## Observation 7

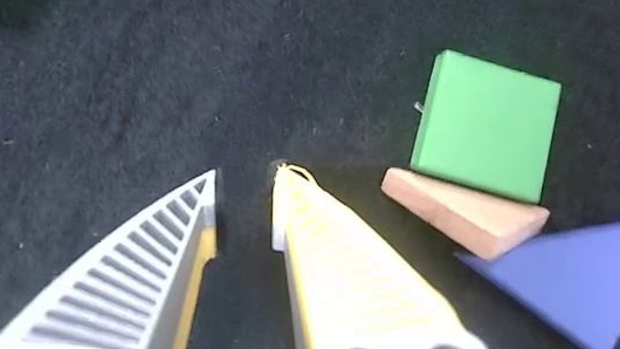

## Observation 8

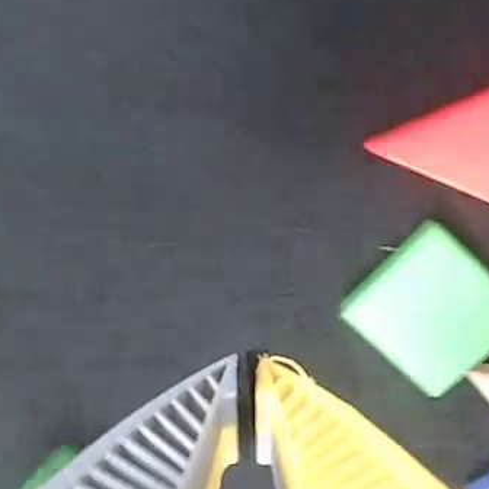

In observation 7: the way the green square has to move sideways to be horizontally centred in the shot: left.
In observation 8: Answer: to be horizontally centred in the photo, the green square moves left.
